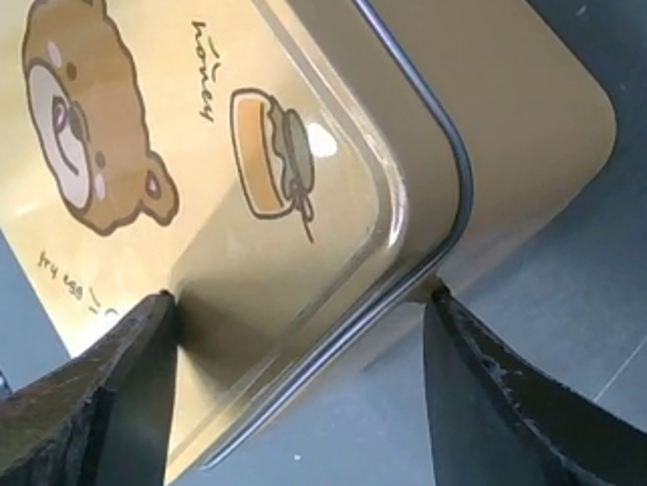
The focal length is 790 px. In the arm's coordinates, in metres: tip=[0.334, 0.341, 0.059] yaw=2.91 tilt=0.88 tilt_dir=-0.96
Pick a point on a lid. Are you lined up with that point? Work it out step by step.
Lid: at (154, 136)
Spot straight below the gripper: (306, 311)
Gap right in the picture ≈ -0.023 m
Gap up in the picture ≈ 0.033 m
Picture right, in the arm's axes = (cos(yaw), sin(yaw)) = (cos(2.91), sin(2.91)) = (-0.973, 0.230)
Picture up, in the arm's axes = (-sin(yaw), cos(yaw)) = (-0.230, -0.973)
Move = gap right × picture right + gap up × picture up = -0.023 × (-0.973, 0.230) + 0.033 × (-0.230, -0.973) = (0.015, -0.037) m
New position = tip + move = (0.334, 0.341) + (0.015, -0.037) = (0.349, 0.304) m
Length of the move = √(0.015² + (-0.037)²) = 0.040 m
Lined up (within 0.02 m)? 0.040 ≥ 0.02, so no
